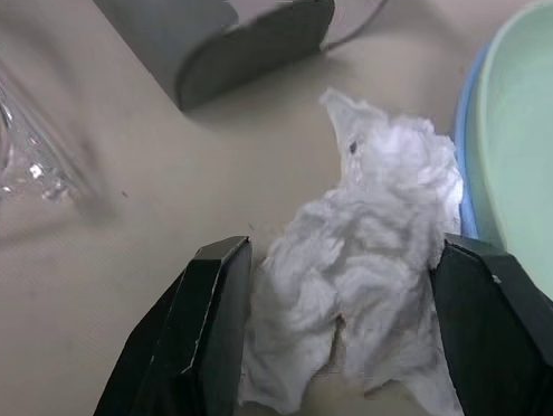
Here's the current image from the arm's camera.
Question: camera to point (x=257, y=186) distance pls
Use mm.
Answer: That's 124 millimetres.

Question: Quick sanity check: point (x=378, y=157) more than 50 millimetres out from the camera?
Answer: Yes.

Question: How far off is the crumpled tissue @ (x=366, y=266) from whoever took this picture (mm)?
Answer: Depth: 97 millimetres.

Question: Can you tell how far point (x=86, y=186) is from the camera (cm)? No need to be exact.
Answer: Roughly 11 centimetres from the viewpoint.

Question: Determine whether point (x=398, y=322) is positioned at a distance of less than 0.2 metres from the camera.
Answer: Yes.

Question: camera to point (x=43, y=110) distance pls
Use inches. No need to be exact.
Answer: 5 inches or so.

